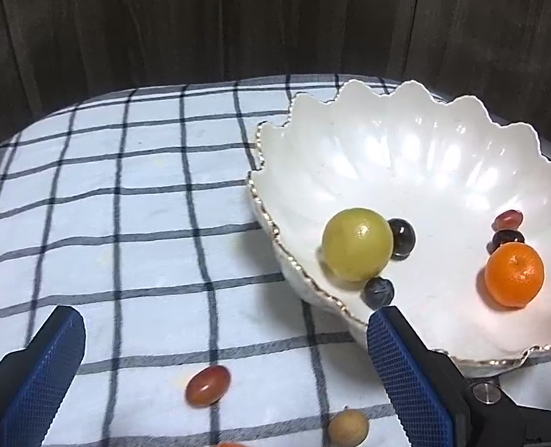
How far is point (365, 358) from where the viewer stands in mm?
242

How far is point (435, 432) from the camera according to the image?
7.2cm

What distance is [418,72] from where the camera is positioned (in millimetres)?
604

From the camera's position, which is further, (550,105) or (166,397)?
(550,105)

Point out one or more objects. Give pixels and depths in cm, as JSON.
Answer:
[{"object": "checked cloth", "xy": [125, 228], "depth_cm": 29.8}, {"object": "white scalloped bowl", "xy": [397, 149], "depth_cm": 36.7}, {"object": "green fruit", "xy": [358, 244], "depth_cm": 24.8}, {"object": "red grape", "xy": [208, 385], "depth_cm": 21.0}]

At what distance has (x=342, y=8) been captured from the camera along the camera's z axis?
0.604 metres

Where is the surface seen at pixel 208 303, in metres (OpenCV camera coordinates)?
(-0.043, 0.053, 0.262)

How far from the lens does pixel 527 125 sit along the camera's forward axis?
1.053 ft

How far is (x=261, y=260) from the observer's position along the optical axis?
0.292 meters

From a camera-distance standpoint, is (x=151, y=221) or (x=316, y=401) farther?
(x=151, y=221)

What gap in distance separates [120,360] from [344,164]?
243mm

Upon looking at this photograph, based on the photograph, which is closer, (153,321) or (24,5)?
(153,321)

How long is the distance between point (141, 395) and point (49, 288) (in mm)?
105

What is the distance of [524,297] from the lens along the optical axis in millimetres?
241

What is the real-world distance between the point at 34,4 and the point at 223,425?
1.747ft

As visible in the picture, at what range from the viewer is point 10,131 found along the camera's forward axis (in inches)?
18.62

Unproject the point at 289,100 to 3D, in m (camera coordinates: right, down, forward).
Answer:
(0.017, -0.139, 0.446)

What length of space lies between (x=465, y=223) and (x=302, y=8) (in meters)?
0.504
